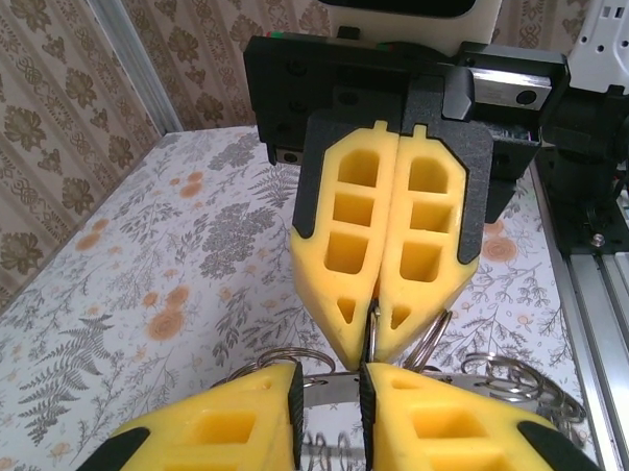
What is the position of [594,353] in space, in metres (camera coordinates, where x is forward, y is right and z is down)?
(0.357, 0.252, 0.107)

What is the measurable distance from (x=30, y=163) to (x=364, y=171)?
71.9 cm

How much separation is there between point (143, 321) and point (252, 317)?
14.4 centimetres

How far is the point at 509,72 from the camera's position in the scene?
13.0 cm

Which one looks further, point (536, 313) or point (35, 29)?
point (35, 29)

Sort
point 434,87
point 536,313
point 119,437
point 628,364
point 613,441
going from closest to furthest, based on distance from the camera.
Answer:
point 119,437
point 434,87
point 613,441
point 628,364
point 536,313

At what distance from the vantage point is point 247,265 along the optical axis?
0.54 m

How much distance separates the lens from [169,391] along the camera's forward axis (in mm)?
422

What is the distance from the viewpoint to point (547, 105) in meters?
0.13

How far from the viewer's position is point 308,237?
0.11 meters

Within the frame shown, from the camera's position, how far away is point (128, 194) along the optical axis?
2.427 feet

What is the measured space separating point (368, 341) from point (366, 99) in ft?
0.23

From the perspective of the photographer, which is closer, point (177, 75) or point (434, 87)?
point (434, 87)

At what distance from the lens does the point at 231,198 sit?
2.158 ft

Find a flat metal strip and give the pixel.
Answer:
[333, 392]

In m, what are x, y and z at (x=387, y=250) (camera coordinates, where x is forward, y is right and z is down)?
(0.107, 0.019, 0.004)

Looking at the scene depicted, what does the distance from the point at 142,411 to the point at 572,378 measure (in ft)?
1.33

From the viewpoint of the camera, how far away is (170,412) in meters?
0.07
